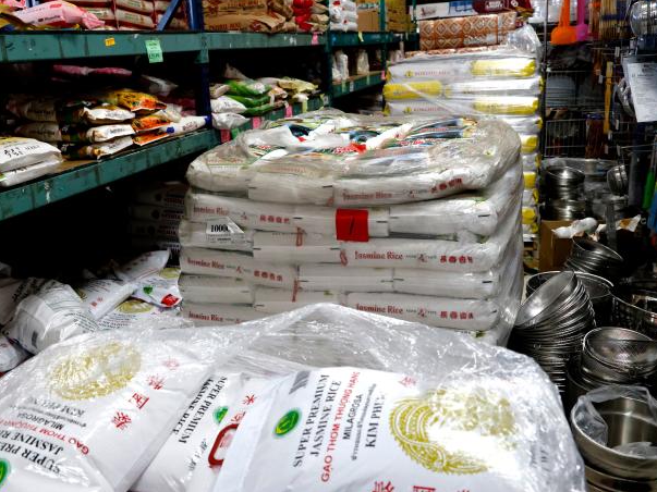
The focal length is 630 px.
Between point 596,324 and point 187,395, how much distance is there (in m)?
2.30

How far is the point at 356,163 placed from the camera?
1.80 metres

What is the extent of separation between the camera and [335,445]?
1.02 metres

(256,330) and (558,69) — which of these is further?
(558,69)

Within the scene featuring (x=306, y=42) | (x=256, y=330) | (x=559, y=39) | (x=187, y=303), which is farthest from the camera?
(x=559, y=39)

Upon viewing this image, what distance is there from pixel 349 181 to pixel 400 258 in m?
0.26

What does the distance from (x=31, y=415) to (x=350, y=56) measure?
5.36 m

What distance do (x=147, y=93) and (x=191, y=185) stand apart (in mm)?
797

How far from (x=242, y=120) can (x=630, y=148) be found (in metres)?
2.44

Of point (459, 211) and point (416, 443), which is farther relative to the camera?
point (459, 211)

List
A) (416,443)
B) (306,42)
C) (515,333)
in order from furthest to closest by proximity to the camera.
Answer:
(306,42) > (515,333) > (416,443)

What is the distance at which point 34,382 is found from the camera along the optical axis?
50.4 inches

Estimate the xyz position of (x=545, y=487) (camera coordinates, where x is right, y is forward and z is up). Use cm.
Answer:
(32, 98, -36)

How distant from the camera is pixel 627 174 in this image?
4542 millimetres

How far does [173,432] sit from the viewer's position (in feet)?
3.96

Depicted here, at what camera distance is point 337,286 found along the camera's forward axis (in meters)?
1.83

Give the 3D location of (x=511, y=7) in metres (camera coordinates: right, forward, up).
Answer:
(3.22, 11.22, 4.24)

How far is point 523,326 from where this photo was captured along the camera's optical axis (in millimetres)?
2574

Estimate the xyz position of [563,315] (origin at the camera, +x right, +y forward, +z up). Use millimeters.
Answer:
(931, 2612, -272)

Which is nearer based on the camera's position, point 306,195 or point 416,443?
point 416,443

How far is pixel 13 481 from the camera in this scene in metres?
0.98

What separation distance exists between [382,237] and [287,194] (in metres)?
0.30

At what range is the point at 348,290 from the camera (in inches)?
71.9
